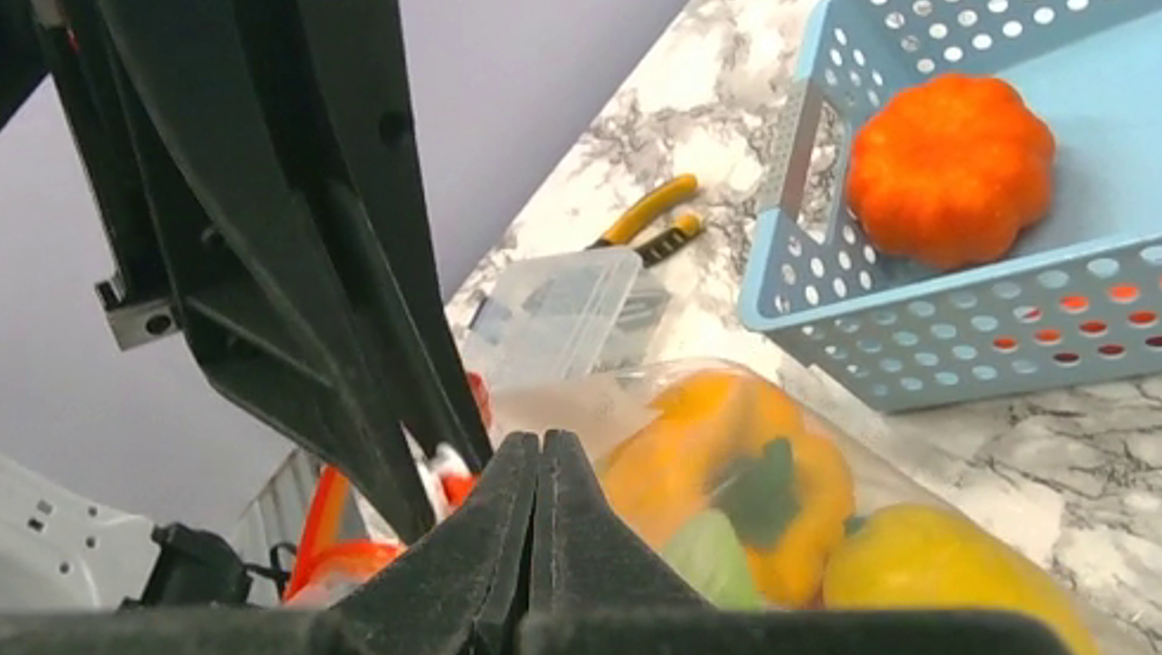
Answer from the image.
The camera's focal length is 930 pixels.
The distance between the lens and the orange pumpkin @ (947, 181) is 14.6 inches.
A grasp on the orange pumpkin @ (947, 181) requires a jaw opening of about 3.2 inches.
